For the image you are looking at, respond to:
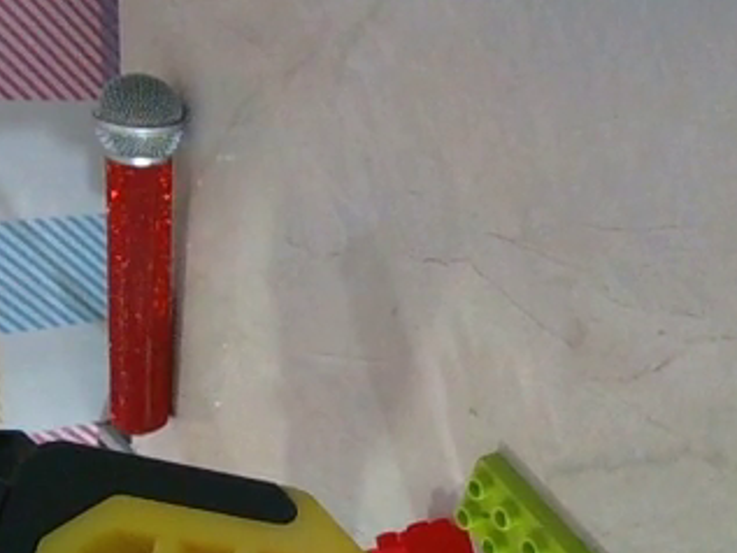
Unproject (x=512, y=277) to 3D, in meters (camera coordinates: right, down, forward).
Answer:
(0.052, 0.001, 0.330)

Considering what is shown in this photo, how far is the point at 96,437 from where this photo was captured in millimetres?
762

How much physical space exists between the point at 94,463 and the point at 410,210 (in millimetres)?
255

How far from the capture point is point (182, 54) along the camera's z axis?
54.0 cm

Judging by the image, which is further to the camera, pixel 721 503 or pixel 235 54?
pixel 235 54

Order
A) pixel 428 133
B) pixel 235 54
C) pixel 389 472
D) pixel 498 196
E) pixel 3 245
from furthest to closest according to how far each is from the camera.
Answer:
pixel 3 245 > pixel 235 54 > pixel 389 472 > pixel 428 133 > pixel 498 196

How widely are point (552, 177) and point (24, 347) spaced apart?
0.53m

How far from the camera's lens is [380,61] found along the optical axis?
38.1 centimetres

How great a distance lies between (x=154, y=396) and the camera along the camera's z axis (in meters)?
0.60

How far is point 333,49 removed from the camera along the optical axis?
16.08 inches

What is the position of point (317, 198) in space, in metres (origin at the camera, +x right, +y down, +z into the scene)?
(-0.024, -0.036, 0.434)

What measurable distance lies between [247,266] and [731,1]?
31.2 centimetres

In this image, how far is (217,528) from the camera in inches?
5.06

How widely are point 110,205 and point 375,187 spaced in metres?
0.22

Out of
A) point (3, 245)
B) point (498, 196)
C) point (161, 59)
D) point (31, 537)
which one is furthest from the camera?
point (3, 245)

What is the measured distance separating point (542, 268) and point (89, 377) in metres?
0.53

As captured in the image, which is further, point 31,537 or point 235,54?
point 235,54

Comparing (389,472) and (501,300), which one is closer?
(501,300)

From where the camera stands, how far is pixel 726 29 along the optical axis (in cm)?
24.8

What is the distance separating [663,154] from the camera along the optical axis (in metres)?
0.27

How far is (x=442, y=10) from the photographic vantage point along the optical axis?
1.133ft

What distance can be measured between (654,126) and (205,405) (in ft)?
1.23

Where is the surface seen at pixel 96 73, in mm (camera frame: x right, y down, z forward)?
(-203, -152, 696)
